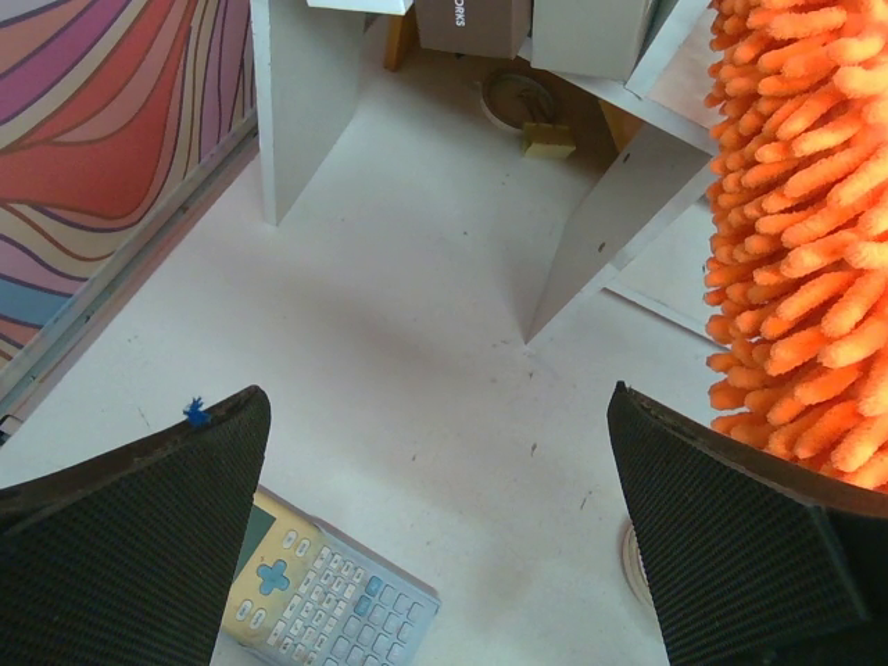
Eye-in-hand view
Prompt: Is the calculator seen at column 315, row 600 sitting left or right of the fingertips?
Response: left

Prompt: From the wrist camera view, is the white shelf leg seen at column 658, row 176 on the gripper's left side? True or false?
Response: false

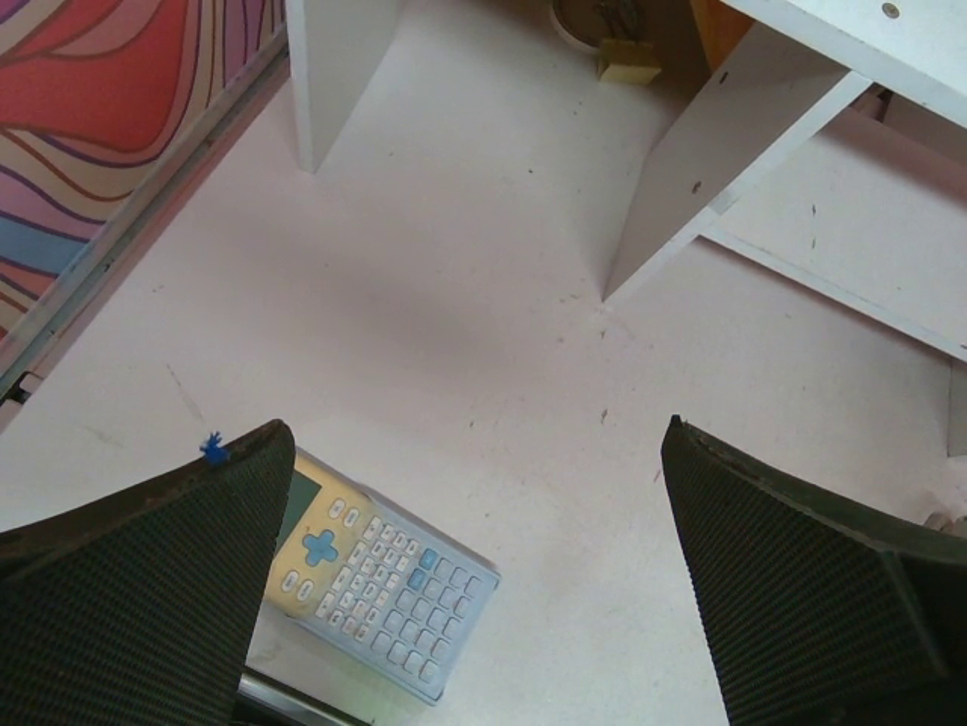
Prompt: Is the calculator seen at column 364, row 573 sitting left or right of the fingertips?
Response: left

